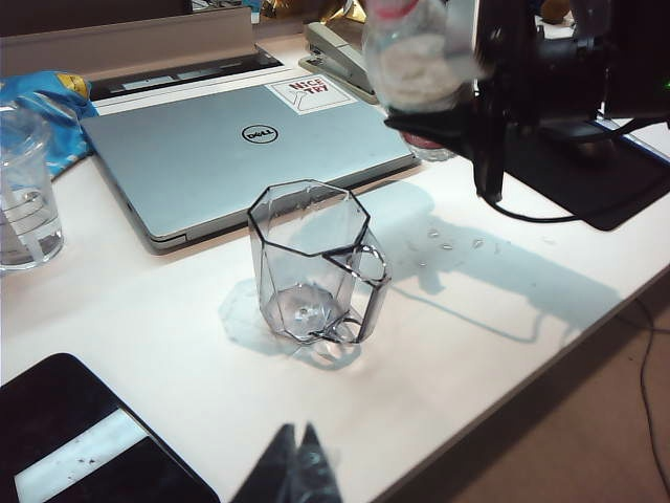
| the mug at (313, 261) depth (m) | 0.293 |
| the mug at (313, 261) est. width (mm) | 88 |
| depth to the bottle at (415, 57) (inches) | 12.2 |
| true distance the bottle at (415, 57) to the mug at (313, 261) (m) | 0.149 |
